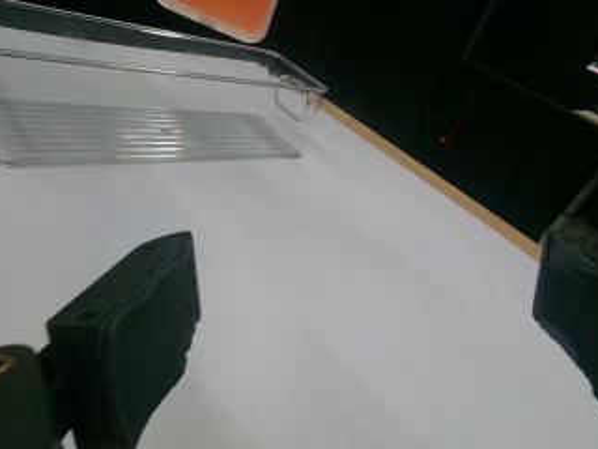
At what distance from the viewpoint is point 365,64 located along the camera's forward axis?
1563 mm

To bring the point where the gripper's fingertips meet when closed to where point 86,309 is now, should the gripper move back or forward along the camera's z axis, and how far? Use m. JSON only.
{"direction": "back", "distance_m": 0.047}

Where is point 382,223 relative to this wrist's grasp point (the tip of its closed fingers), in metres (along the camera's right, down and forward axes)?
(0.057, -0.007, 0.248)

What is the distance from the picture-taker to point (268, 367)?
0.205 m

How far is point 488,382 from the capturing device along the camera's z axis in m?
0.240

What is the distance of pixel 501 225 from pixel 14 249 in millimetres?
488

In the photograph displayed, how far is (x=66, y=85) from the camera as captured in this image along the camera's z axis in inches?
11.22

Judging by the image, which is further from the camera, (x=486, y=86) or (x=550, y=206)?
(x=550, y=206)

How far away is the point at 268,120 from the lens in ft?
1.358

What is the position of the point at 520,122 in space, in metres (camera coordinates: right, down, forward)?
(0.913, -0.420, 1.597)

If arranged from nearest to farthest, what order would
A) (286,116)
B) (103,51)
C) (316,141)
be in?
1. (103,51)
2. (286,116)
3. (316,141)

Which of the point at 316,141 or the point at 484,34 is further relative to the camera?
the point at 484,34

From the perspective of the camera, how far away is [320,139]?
47.6cm

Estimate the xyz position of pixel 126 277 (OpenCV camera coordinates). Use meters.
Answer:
(-0.030, 0.009, 0.074)

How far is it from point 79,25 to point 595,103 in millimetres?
1566

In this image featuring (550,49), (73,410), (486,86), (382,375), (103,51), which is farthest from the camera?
(550,49)

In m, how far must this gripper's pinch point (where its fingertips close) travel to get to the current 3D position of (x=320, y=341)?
0.131

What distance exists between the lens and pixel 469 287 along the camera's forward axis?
0.319 metres

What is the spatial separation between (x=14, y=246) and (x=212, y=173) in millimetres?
150

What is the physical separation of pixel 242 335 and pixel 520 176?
5.573ft

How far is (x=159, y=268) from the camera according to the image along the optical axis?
0.253 feet

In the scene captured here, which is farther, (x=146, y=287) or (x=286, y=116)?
(x=286, y=116)

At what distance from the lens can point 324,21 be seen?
4.530ft

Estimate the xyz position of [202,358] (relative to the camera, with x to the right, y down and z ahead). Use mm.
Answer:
(-45, 64, 198)

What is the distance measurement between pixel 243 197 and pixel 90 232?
11.4 centimetres

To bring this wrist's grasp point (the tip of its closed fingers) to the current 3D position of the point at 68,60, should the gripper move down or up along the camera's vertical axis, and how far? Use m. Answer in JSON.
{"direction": "up", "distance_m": 0.102}

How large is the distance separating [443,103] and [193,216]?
1763 millimetres
